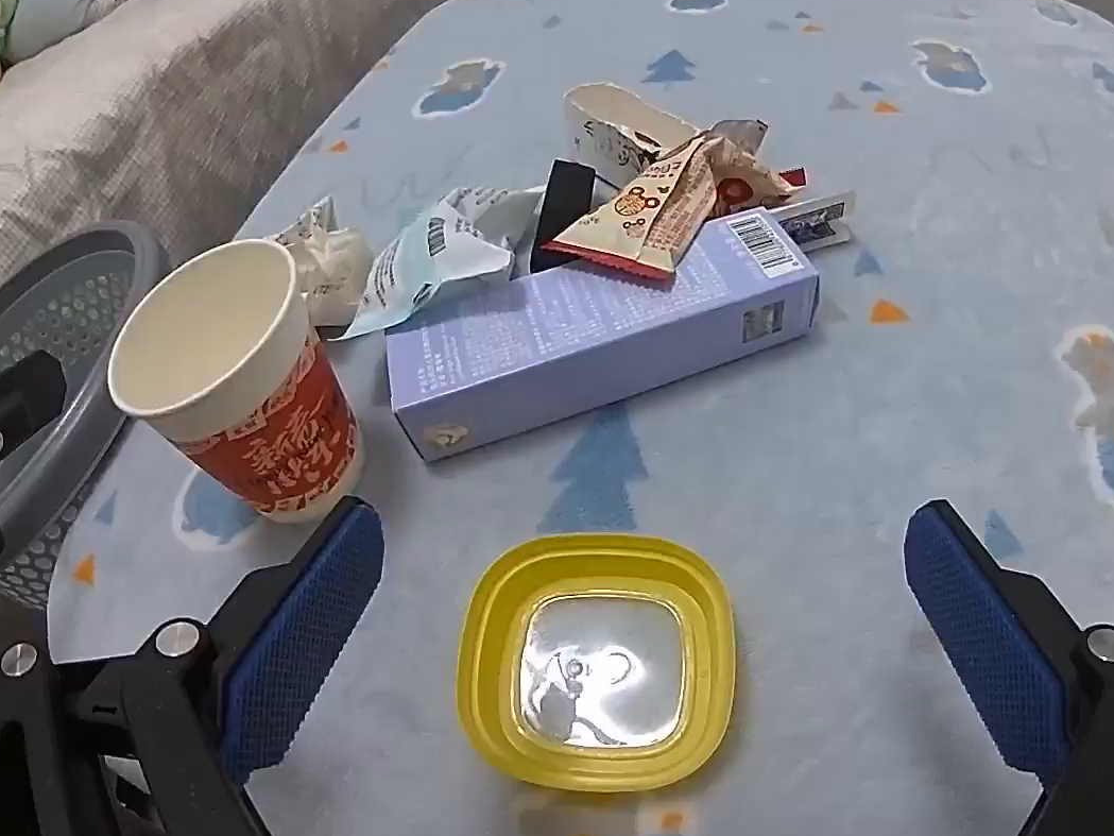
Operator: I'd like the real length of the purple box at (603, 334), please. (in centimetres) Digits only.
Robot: 14.8
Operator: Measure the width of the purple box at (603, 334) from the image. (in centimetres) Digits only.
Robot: 4.9
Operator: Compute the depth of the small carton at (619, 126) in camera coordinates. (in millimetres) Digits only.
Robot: 290
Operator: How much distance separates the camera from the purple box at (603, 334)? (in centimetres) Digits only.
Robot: 20.8
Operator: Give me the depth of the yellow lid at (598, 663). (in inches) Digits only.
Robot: 6.4
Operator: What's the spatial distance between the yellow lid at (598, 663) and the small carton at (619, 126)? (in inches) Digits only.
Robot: 8.8
